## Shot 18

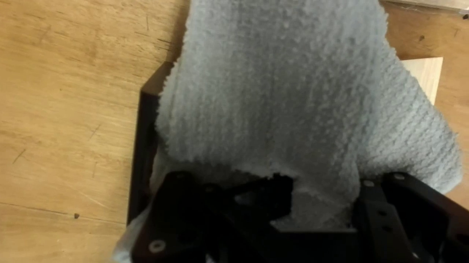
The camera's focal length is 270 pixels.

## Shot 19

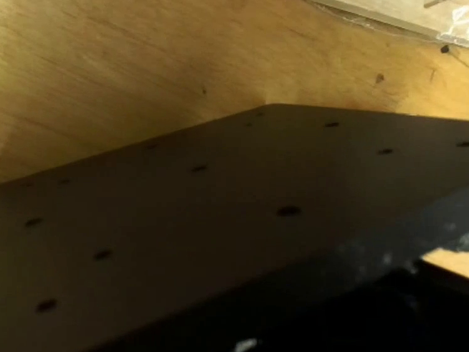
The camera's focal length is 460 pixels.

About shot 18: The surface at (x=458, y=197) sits thirty-four centimetres from the camera.
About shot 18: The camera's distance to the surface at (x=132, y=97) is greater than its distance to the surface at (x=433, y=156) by ten centimetres.
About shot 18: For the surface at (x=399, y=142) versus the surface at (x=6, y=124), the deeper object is the surface at (x=6, y=124).
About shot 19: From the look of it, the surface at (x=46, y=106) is eighteen centimetres from the camera.
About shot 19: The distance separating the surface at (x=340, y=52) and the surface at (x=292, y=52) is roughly three centimetres.
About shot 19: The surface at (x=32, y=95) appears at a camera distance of seventeen centimetres.
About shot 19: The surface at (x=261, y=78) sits twenty-two centimetres from the camera.
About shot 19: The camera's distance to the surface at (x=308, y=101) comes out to twenty-three centimetres.
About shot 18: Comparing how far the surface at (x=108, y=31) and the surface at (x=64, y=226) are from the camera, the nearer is the surface at (x=108, y=31).
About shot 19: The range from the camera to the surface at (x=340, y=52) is twenty-three centimetres.
